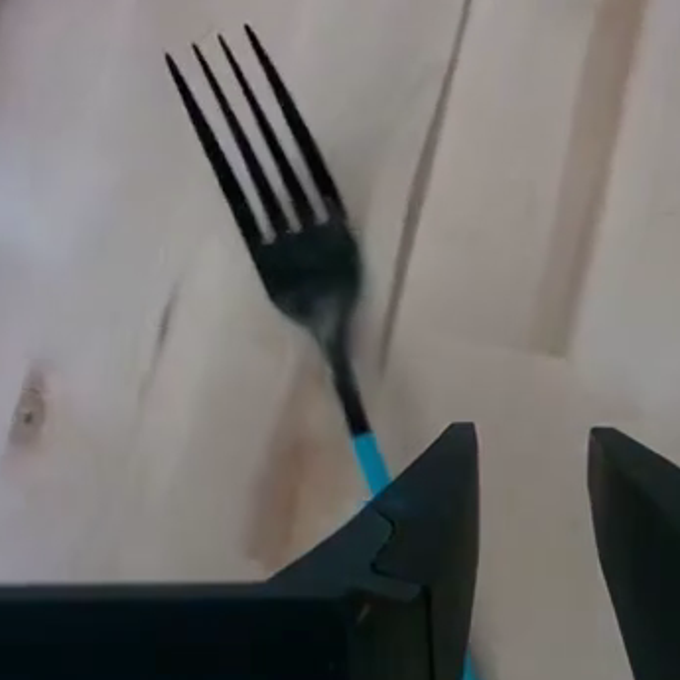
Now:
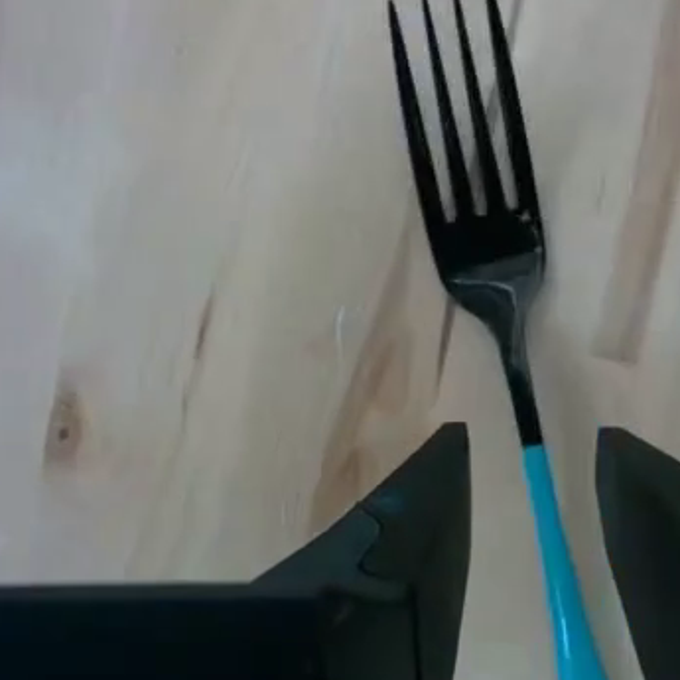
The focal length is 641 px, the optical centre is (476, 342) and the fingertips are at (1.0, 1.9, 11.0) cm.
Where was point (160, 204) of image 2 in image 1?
[136, 209]
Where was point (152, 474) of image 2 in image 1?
[107, 460]
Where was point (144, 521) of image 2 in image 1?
[95, 507]
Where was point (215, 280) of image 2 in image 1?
[179, 276]
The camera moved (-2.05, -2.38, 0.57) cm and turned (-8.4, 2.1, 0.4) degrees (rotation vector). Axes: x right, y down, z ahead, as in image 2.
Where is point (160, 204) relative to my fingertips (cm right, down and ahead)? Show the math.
In image 1: (136, 209)
Lens distortion: small
With the camera's turn undone = (136, 209) rotated by (8.4, -2.1, -0.4) degrees = (88, 106)
Shift in y = 106 - 204 = -98 px
Pixels from centre = 106 - 342 = -236 px
Depth = (focal length * move down - pixels from centre * move ahead) / shift = (641 * (-2.38) - (-236) * 0.57) / (-98) = (-1525.58 - (-134.52)) / (-98) = -1391.06 / (-98) = 14.2 cm
Right of the camera = (x - centre x) * depth / focal length = (160 - 476) * 14.2 / 641 = -7.0 cm
Down from the camera = (y - centre y) * depth / focal length = (204 - 342) * 14.2 / 641 = -3.1 cm
From the fingertips = (right, down, depth) - fingertips = (-7.0, -3.1, 14.2) - (1.0, 1.9, 11.0) = (-8.0, -5.0, 3.2) cm
Would closing now pinch that exact spot? no
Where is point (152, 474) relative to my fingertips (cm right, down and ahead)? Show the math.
In image 1: (107, 460)
Lens distortion: small
With the camera's turn undone = (107, 460) rotated by (8.4, -2.1, -0.4) degrees = (82, 369)
Shift in y = 369 - 474 = -105 px
Pixels from centre = 369 - 342 = 27 px
Depth = (focal length * move down - pixels from centre * move ahead) / shift = (641 * (-2.38) - 27 * 0.57) / (-105) = (-1525.58 - 15.39) / (-105) = -1540.97 / (-105) = 14.7 cm
Right of the camera = (x - centre x) * depth / focal length = (152 - 476) * 14.7 / 641 = -7.4 cm
Down from the camera = (y - centre y) * depth / focal length = (474 - 342) * 14.7 / 641 = 3.0 cm
From the fingertips = (right, down, depth) - fingertips = (-7.4, 3.0, 14.7) - (1.0, 1.9, 11.0) = (-8.4, 1.1, 3.7) cm
Would closing now pinch that exact spot? no
